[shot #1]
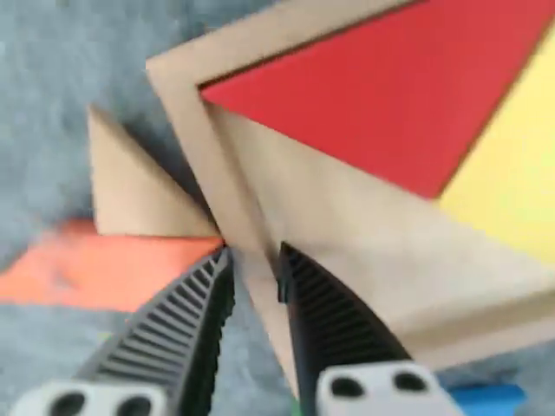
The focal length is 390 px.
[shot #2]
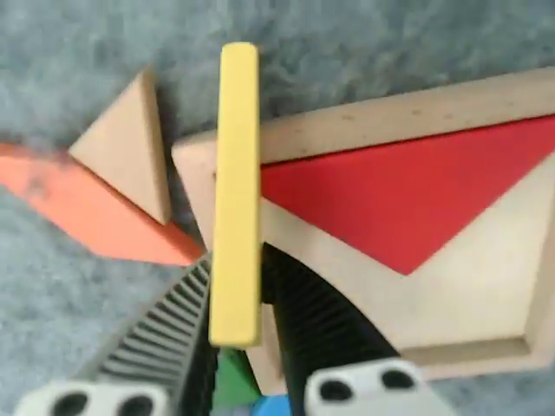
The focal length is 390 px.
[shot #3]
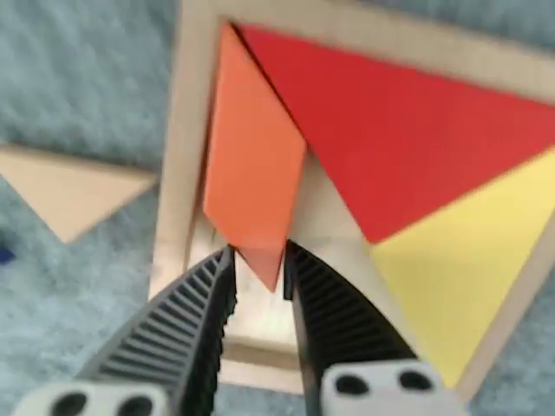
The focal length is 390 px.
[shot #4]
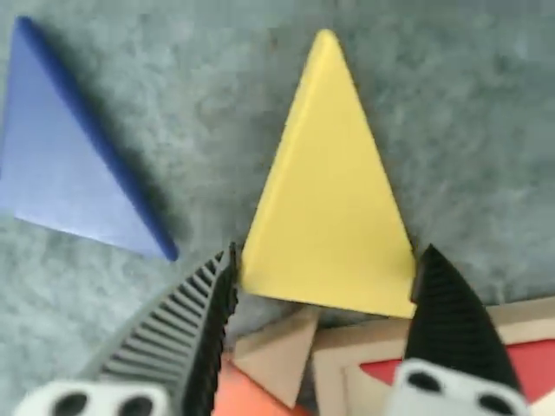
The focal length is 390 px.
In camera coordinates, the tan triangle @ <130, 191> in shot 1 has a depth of 105 millimeters.
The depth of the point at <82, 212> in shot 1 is 120 millimeters.
